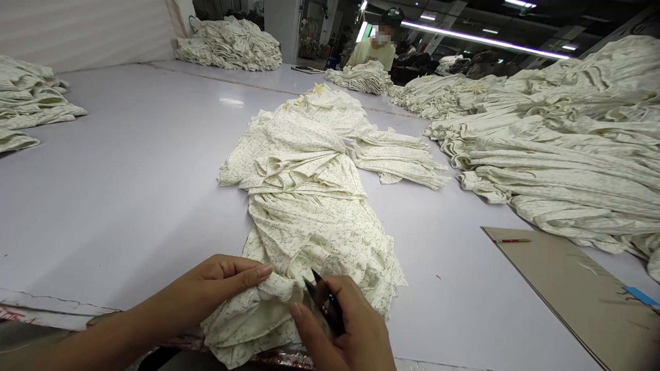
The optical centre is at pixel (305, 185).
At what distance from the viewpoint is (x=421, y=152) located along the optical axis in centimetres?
53.7

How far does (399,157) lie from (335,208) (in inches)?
13.07

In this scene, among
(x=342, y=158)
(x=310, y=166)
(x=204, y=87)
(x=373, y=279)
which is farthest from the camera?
(x=204, y=87)

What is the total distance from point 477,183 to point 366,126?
394mm

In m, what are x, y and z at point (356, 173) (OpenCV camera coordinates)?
(0.118, -0.037, 0.372)

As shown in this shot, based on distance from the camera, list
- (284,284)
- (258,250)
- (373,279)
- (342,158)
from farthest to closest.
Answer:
1. (342,158)
2. (258,250)
3. (373,279)
4. (284,284)

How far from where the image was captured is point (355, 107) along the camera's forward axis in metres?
0.448

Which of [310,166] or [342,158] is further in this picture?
[342,158]

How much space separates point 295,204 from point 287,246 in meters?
0.092

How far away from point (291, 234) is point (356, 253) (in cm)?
8.8

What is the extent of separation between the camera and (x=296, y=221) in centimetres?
23.4

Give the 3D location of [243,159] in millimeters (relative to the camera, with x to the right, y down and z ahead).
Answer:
(-127, -70, 331)

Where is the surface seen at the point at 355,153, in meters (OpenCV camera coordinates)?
(0.145, -0.124, 0.465)

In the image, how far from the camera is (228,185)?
35.5cm

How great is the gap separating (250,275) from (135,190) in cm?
37.6

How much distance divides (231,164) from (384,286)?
13.77 inches

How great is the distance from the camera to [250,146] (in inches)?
13.37

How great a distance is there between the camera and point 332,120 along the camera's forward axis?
41.3 cm

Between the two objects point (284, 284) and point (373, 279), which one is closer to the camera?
point (284, 284)

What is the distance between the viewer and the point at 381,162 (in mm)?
464

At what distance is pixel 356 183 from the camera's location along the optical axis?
0.357 meters

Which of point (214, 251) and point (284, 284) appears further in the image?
point (214, 251)

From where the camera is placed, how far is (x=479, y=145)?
56.0 centimetres
